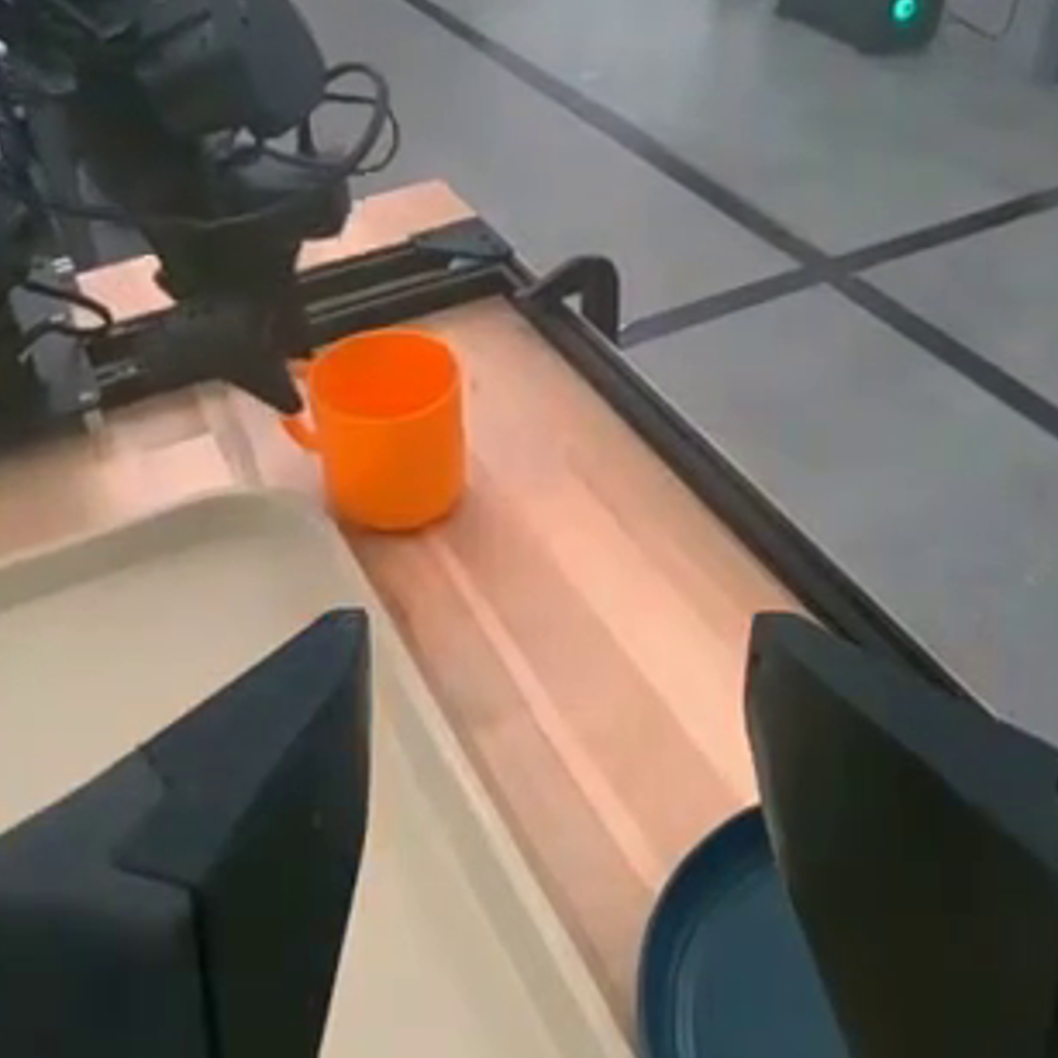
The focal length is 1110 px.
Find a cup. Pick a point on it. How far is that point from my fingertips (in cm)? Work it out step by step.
Where the fingertips would meet: at (553, 671), depth ≈ 10.9 cm
Cup: at (384, 432), depth ≈ 60.7 cm
Ahead = object depth - fingertip depth = 60.7 - 10.9 = 49.8 cm
Right of the fingertips ≈ -4.4 cm
Down from the fingertips ≈ -4.6 cm
Total distance = √(ahead² + right² + down²) = √(49.8² + (-4.4)² + (-4.6)²) = 50.2 cm
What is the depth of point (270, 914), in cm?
7.1
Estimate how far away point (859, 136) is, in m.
3.069
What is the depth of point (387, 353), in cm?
65.2
